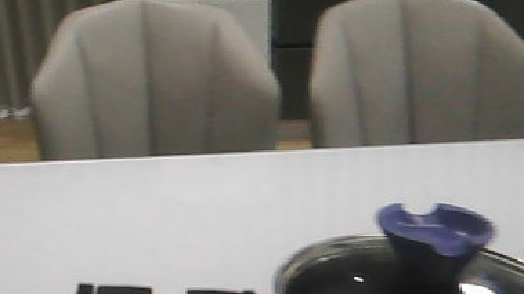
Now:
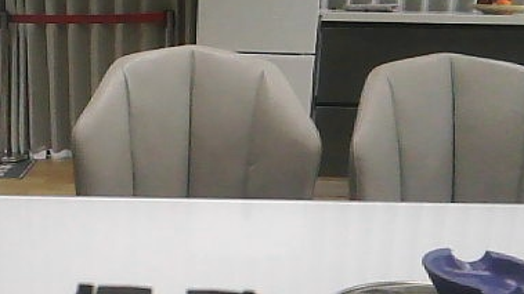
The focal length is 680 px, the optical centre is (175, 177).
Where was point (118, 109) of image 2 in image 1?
[74, 67]
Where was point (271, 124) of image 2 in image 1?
[230, 74]
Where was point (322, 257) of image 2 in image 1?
[286, 208]
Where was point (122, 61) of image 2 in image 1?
[73, 17]
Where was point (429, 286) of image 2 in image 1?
[386, 239]
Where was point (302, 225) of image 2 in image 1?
[265, 177]
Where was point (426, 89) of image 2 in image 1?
[380, 28]
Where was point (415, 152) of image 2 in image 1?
[371, 92]
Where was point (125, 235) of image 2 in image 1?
[91, 200]
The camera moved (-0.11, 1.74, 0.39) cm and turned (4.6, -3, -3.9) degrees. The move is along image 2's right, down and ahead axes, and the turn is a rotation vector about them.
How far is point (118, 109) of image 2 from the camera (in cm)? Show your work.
In image 1: (74, 67)
Lens distortion: small
Corrected for the turn = (74, 67) rotated by (-4.6, 3, 3.9) degrees = (117, 118)
Parallax in y = 118 − 109 = 9 px, too small to triangulate
Depth ≈ 129.0 cm
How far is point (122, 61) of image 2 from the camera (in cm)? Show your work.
In image 1: (73, 17)
Lens distortion: small
Corrected for the turn = (73, 17) rotated by (-4.6, 3, 3.9) degrees = (119, 69)
Parallax in y = 69 − 61 = 8 px, too small to triangulate
Depth ≈ 134.2 cm
